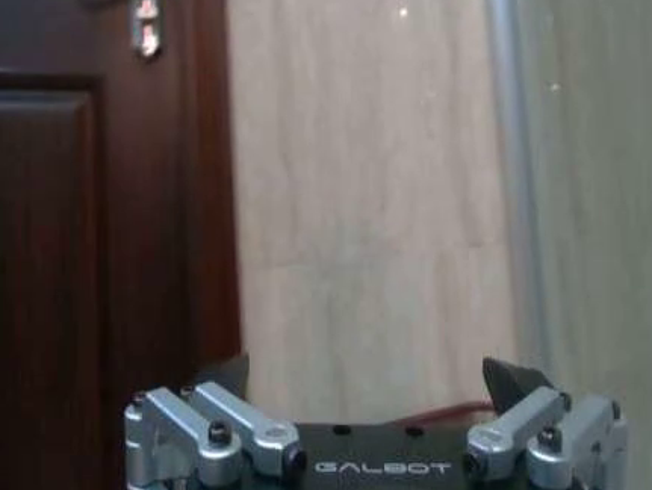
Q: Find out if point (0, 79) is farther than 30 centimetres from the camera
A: Yes
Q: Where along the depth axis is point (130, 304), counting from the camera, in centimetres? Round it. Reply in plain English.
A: Point (130, 304) has a depth from the camera of 75 centimetres.
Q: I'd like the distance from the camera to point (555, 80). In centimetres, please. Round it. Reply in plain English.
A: The range from the camera to point (555, 80) is 79 centimetres.
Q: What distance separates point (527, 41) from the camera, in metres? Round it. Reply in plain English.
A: Point (527, 41) has a depth from the camera of 0.84 metres.
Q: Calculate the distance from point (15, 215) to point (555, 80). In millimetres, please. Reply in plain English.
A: Measured in 3D, the distance from point (15, 215) to point (555, 80) is 853 millimetres.
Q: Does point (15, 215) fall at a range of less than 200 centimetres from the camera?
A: Yes
